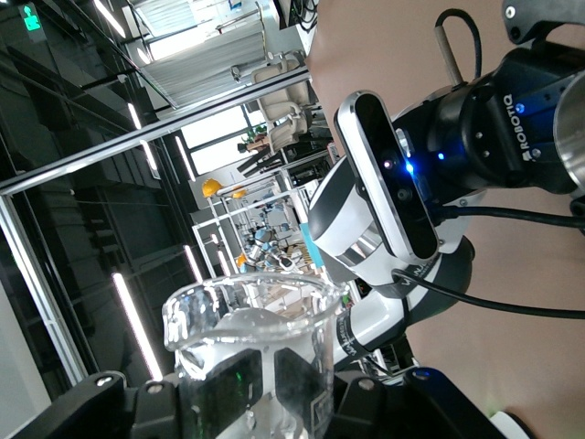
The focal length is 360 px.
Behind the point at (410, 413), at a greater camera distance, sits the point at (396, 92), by 21.5 inches.
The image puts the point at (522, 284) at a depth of 19.4 inches.
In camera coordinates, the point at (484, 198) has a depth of 19.5 inches.
